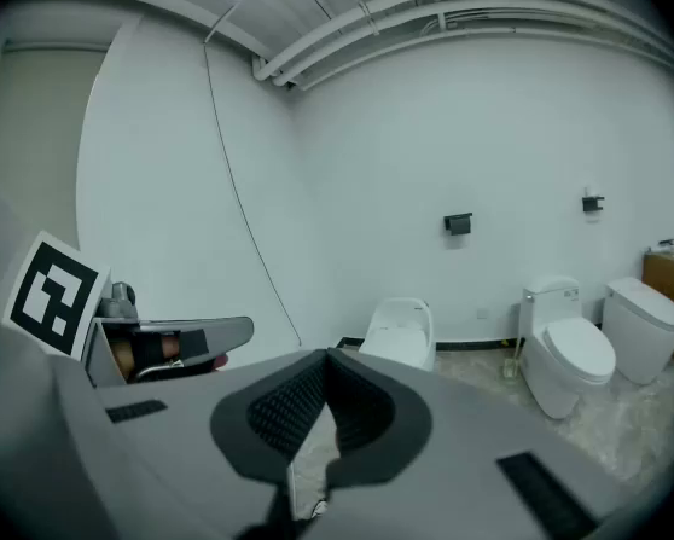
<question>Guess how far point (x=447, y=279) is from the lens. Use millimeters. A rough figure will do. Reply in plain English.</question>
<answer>1283 mm.</answer>
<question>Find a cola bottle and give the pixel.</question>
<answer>There isn't a cola bottle in this view.</answer>
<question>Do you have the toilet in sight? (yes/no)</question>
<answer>yes</answer>
